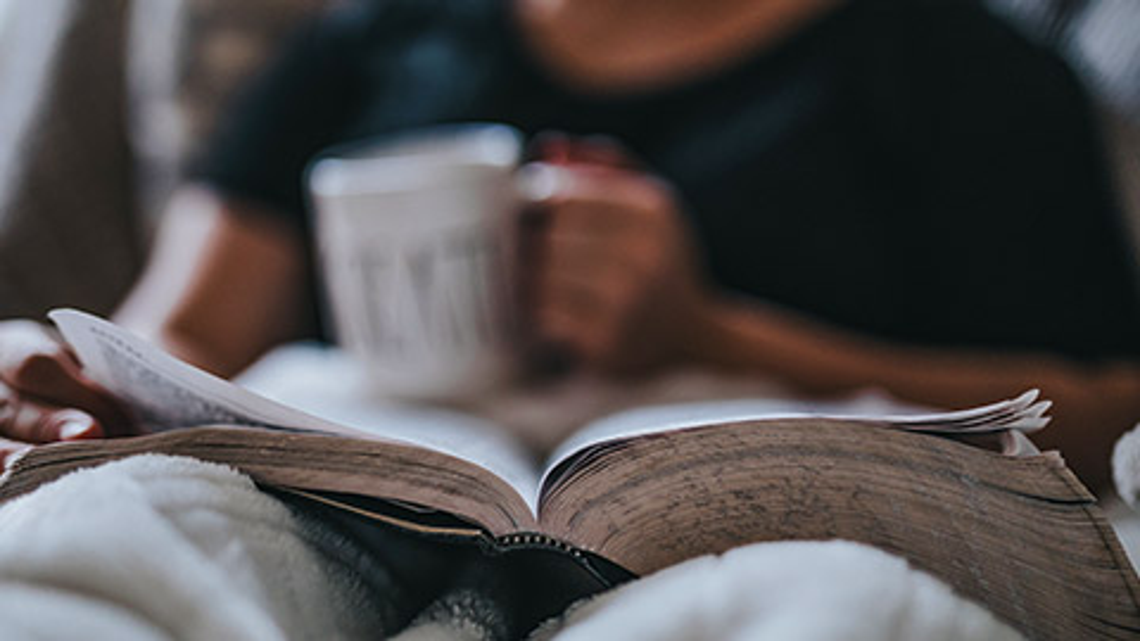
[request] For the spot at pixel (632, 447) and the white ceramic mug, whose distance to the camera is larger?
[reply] The white ceramic mug
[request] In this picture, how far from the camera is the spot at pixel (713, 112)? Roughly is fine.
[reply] 27 in
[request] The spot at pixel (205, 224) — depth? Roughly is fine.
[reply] 28 in
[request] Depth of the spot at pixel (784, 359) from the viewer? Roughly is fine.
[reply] 25 in
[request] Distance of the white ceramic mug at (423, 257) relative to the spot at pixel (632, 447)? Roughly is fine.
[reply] 7 in
